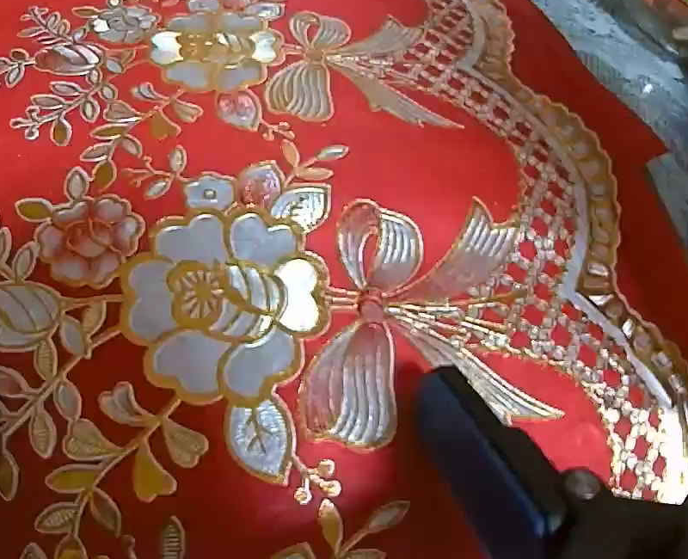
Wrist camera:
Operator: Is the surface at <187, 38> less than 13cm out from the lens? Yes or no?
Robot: No
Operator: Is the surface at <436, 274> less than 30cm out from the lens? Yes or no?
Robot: Yes
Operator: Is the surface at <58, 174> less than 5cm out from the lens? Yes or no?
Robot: No
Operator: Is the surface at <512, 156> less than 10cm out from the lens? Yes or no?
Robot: No
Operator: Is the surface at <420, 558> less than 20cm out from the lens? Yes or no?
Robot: Yes
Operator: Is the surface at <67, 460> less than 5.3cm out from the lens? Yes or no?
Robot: No
